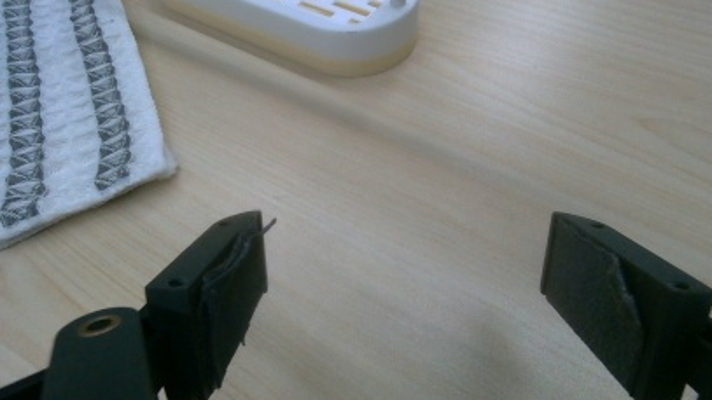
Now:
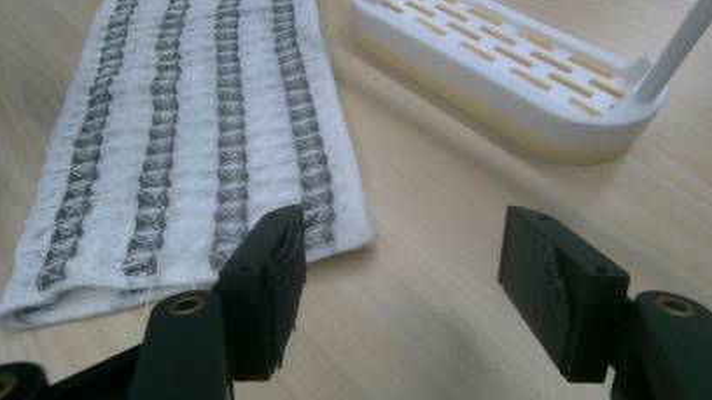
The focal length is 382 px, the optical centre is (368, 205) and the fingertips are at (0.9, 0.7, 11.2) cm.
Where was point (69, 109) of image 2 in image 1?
out of view
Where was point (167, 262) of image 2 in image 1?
out of view
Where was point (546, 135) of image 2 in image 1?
[326, 51]
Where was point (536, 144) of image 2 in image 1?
[323, 63]
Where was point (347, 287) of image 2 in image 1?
[150, 217]
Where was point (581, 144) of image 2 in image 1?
[356, 53]
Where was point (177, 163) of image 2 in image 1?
out of view
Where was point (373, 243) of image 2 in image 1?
[172, 173]
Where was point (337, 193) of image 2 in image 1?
[134, 137]
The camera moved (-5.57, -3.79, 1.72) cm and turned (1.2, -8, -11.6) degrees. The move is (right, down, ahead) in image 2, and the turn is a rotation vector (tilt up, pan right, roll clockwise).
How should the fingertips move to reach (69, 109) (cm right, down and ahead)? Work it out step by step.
In image 1: out of view, so can't triangulate
Depth ≈ 19.3 cm
Right of the camera ≈ -15.3 cm
Down from the camera ≈ -5.0 cm
From the fingertips = (right, down, depth) - fingertips = (-15.3, -5.0, 19.3) - (0.9, 0.7, 11.2) = (-16.2, -5.7, 8.1) cm
Would closing now pinch that exact spot? no
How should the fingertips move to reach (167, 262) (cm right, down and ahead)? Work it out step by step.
In image 1: out of view, so can't triangulate
Depth ≈ 14.5 cm
Right of the camera = (x - centre x) × depth / focal length = (167 - 368) × 14.5 / 382 = -7.6 cm
Down from the camera = (y - centre y) × depth / focal length = (262 - 205) × 14.5 / 382 = 2.2 cm
From the fingertips = (right, down, depth) - fingertips = (-7.6, 2.2, 14.5) - (0.9, 0.7, 11.2) = (-8.5, 1.5, 3.3) cm
Would closing now pinch that exact spot? no
